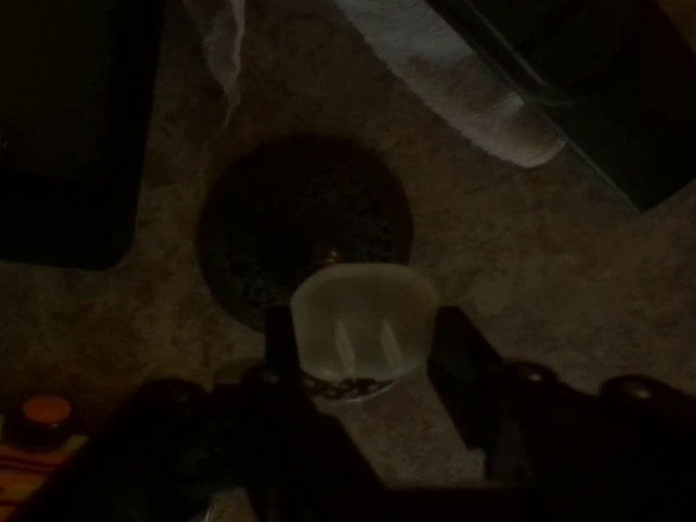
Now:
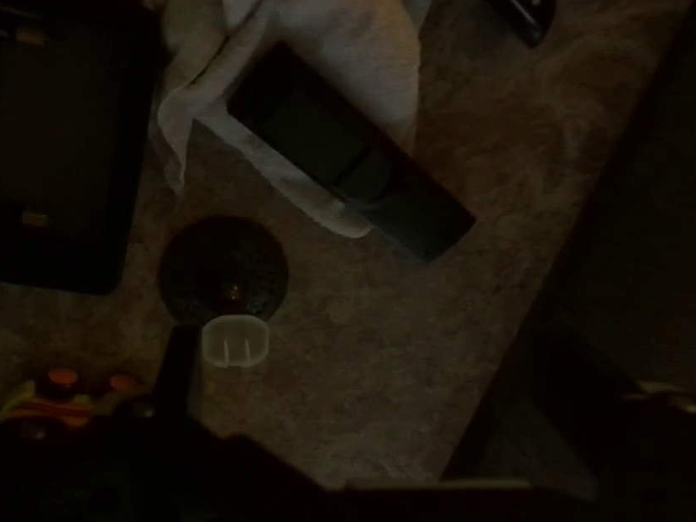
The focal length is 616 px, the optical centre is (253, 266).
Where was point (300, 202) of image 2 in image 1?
[443, 102]
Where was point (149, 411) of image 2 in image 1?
on the gripper
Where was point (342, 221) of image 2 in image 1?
[514, 135]
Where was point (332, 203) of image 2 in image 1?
[502, 99]
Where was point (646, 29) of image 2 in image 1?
out of view
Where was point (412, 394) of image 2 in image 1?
hidden
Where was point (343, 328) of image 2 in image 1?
[495, 321]
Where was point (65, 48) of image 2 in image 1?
out of view
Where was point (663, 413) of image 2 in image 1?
on the gripper
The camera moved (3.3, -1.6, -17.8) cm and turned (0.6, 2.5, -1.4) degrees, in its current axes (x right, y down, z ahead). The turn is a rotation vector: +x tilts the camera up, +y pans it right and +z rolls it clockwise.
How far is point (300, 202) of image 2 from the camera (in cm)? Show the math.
Same point in image 1: (443, 102)
Lens distortion: small
With the camera's turn undone = (443, 102) rotated by (-0.6, -2.5, 1.4) degrees = (417, 115)
Disparity in x = 417 − 300 = 117 px
Pixels from centre = 417 − 253 = 164 px
Depth = (focal length × move right − pixels from centre × move ahead) ÷ disparity = (616 × 3.3 − 164 × (-17.8)) ÷ 117 = (2032.8 − (-2919.2)) ÷ 117 = 4952 ÷ 117 = 42.3 cm
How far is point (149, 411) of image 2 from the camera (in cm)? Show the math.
Same point in image 1: it moves with the camera, so can't triangulate
Depth by eye ≈ 11.5 cm
